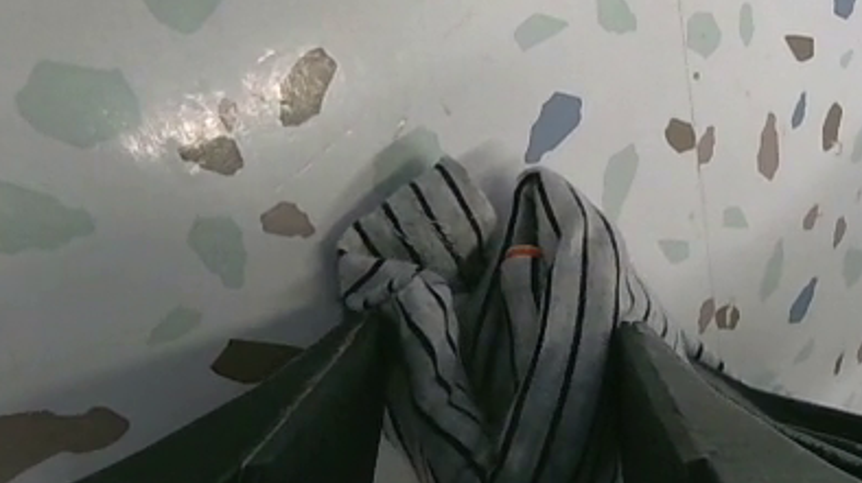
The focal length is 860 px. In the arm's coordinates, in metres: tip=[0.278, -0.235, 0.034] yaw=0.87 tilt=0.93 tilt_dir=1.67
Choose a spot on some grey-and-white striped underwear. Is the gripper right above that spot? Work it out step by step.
Grey-and-white striped underwear: pixel (499, 418)
Where the gripper would land: (498, 335)
Error right in the picture ≈ -0.006 m
Error up in the picture ≈ -0.012 m
Picture right, in the arm's axes = (cos(yaw), sin(yaw)) = (cos(0.87), sin(0.87)) = (0.645, 0.764)
Picture up, in the arm's axes = (-sin(yaw), cos(yaw)) = (-0.764, 0.645)
Move = error right × picture right + error up × picture up = -0.006 × (0.645, 0.764) + (-0.012) × (-0.764, 0.645) = (0.005, -0.012) m
Goal = tip + move = (0.278, -0.235) + (0.005, -0.012) = (0.283, -0.247) m
Length of the move = √(0.005² + (-0.012)²) = 0.013 m
Lined up (within 0.02 m)? 0.013 < 0.02, so yes
